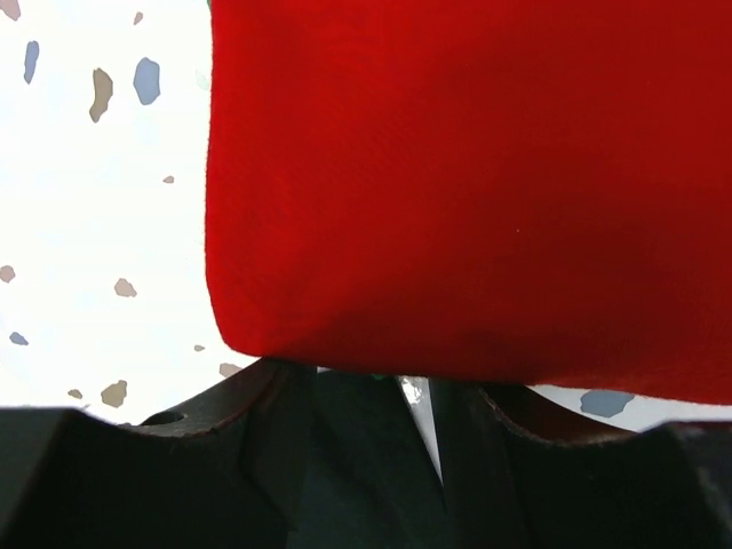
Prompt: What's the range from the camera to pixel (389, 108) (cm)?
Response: 10.3cm

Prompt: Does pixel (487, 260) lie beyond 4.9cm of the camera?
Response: Yep

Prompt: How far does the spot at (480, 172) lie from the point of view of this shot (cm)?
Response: 10.2cm

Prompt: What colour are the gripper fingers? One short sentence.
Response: The gripper fingers are black.

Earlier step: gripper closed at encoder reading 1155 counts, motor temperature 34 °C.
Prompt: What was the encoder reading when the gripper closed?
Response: 1155 counts

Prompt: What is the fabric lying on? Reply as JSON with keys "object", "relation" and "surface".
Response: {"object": "fabric", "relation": "on", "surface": "speckled surface"}

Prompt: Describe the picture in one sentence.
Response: A dark gripper is at the edge of a piece of red fabric on a white surface with scattered grey, blue and brown specks.

